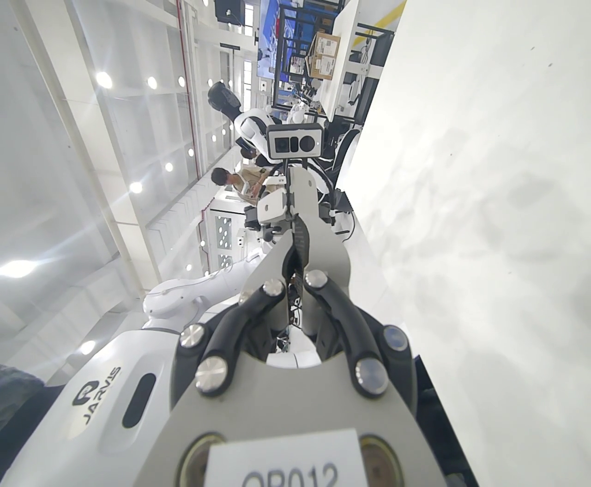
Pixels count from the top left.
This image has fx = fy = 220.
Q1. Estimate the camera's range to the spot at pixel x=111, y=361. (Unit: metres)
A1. 0.355 metres

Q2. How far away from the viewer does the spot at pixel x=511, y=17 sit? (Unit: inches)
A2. 7.4 inches

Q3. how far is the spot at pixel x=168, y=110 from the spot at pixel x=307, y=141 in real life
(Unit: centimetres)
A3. 600.9 centimetres

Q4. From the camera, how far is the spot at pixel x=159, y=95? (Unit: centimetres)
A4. 439.1 centimetres

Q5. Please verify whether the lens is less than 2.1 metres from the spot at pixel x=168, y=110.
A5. no

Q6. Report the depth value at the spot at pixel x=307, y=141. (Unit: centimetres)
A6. 23.3 centimetres

